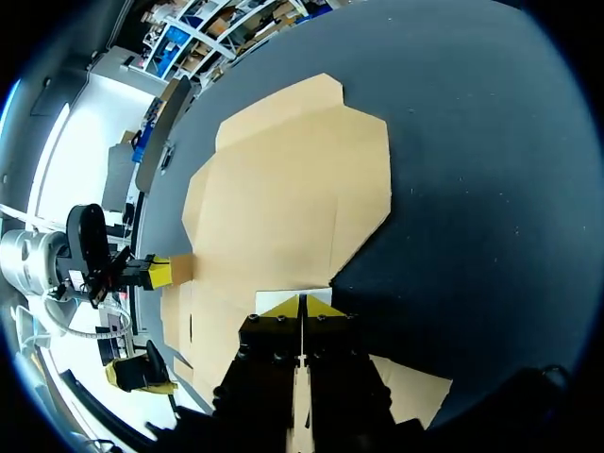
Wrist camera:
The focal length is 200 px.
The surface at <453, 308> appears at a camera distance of 8 cm.
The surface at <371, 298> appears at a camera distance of 10 cm.
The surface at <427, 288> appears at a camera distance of 9 cm.
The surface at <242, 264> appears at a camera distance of 17 cm.
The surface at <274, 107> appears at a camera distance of 18 cm.
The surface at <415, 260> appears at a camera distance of 9 cm.
